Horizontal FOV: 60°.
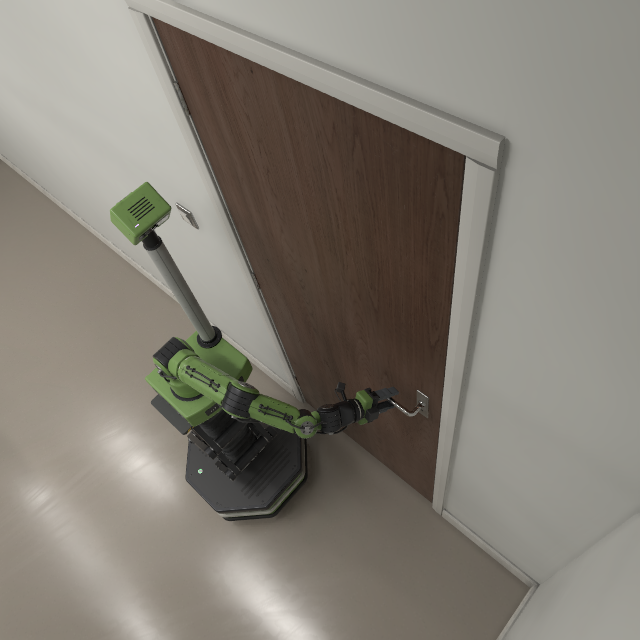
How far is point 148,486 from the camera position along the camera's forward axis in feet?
8.885

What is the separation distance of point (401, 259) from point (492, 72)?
50.8 centimetres

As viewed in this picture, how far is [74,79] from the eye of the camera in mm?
1799

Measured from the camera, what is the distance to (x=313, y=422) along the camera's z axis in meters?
1.516

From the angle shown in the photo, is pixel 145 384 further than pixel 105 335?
No

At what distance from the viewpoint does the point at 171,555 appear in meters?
2.516

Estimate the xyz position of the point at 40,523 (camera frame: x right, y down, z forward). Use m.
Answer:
(-1.355, 0.986, 2.687)

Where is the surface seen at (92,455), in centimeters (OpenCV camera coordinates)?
(-116.6, 69.5, 284.1)

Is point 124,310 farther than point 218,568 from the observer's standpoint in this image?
Yes

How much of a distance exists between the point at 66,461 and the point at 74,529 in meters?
0.362

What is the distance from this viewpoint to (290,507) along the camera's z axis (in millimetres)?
2554

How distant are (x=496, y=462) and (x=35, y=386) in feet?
8.566

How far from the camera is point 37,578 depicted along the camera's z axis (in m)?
2.547

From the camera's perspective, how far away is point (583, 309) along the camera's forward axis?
2.852 feet

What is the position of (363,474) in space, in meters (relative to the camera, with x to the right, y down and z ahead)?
(0.203, 0.721, 2.587)

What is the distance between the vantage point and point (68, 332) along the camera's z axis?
129.79 inches

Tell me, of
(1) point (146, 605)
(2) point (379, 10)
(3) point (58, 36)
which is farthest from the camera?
(1) point (146, 605)

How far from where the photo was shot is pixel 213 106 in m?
1.262

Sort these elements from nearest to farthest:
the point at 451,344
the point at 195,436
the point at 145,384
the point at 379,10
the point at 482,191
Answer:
the point at 379,10 → the point at 482,191 → the point at 451,344 → the point at 195,436 → the point at 145,384

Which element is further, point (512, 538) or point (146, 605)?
point (146, 605)

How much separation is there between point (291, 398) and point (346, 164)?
194.2cm

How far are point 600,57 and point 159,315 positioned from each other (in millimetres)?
2970

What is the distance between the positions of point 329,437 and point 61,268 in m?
2.135
